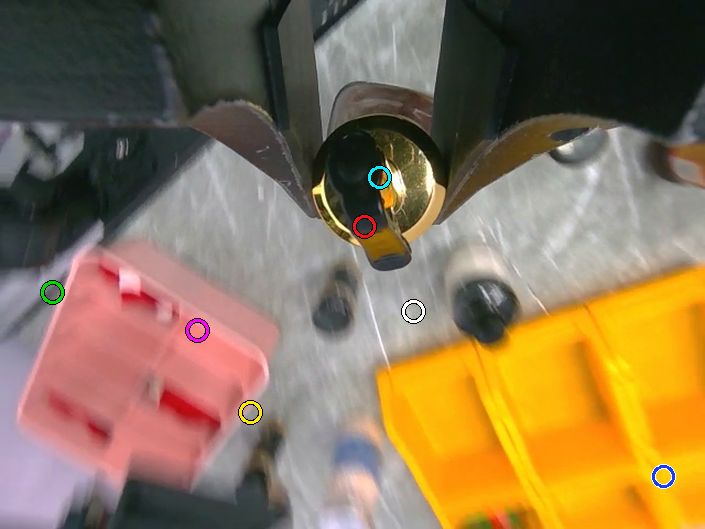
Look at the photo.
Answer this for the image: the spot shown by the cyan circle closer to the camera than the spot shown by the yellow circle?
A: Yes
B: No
A
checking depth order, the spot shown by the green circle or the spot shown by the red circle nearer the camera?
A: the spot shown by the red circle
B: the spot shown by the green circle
A
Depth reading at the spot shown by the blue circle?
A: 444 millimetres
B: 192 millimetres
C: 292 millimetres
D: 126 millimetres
A
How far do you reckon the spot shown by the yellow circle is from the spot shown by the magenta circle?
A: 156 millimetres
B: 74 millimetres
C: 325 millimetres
A
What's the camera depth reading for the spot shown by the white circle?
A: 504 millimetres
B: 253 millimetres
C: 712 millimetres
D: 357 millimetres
A
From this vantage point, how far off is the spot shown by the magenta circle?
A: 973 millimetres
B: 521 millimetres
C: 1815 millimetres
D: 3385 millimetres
B
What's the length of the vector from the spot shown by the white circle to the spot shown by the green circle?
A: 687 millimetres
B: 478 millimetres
B
